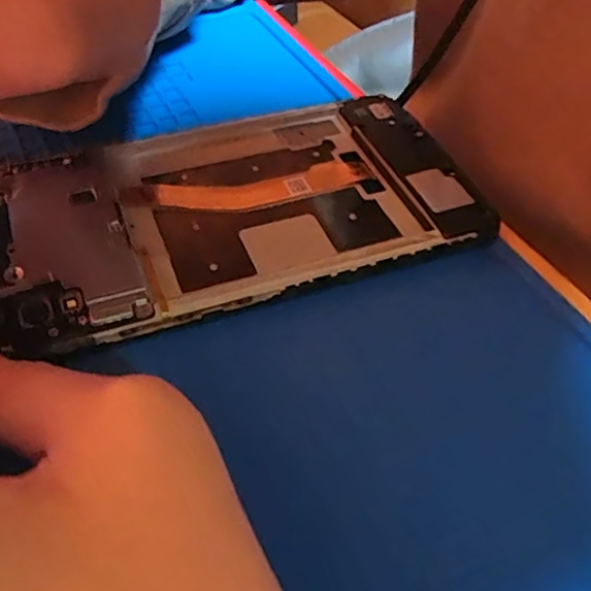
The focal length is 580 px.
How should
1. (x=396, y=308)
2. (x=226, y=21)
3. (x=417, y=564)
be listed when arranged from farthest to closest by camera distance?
(x=226, y=21) → (x=396, y=308) → (x=417, y=564)

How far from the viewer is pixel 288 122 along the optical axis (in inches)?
7.75

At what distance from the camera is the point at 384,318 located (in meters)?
0.169

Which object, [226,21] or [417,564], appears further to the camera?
[226,21]

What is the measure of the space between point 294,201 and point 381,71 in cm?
45.8

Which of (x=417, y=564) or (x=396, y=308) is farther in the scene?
(x=396, y=308)

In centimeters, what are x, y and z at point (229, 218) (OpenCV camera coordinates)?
(-2.0, -2.3, 16.9)

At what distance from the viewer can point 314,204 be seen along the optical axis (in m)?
0.177

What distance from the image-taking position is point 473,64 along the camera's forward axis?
0.948ft

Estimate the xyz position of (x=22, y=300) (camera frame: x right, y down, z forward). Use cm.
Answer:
(-6.8, 0.2, 13.8)

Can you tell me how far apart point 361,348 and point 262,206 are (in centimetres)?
4.9

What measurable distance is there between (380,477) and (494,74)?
211 millimetres

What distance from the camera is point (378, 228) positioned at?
0.574ft

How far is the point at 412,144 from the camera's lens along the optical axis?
195mm

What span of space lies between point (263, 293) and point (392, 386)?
4.2 cm

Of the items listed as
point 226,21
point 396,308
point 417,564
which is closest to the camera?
point 417,564

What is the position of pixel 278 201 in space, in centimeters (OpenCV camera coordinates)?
(-0.5, -2.9, 17.5)

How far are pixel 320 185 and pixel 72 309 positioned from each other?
3.39 inches

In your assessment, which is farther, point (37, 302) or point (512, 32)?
point (512, 32)

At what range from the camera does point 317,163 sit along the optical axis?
189 mm

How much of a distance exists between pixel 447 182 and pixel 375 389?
0.069m

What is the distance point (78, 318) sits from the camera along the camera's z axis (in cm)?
13.8

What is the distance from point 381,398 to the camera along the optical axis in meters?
0.160
